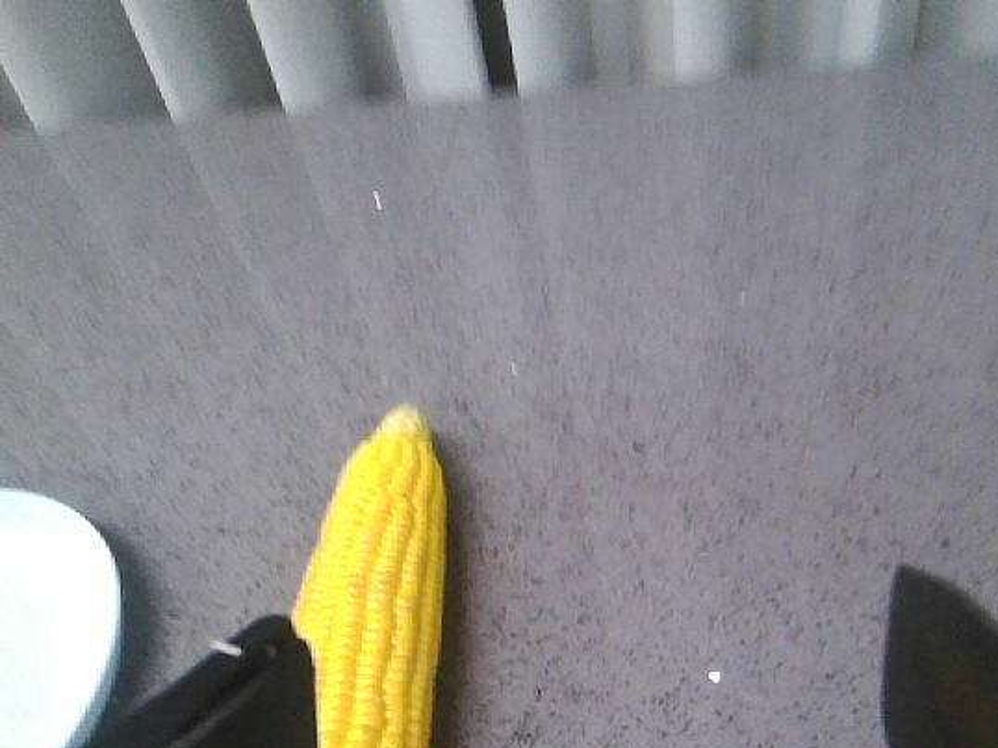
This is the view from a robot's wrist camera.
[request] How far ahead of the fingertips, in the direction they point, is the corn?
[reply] 155 mm
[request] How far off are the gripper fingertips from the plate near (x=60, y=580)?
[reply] 325 mm
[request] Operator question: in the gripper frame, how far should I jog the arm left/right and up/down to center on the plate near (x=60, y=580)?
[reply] left 212 mm, then down 114 mm
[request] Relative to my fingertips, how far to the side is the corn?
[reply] left 74 mm
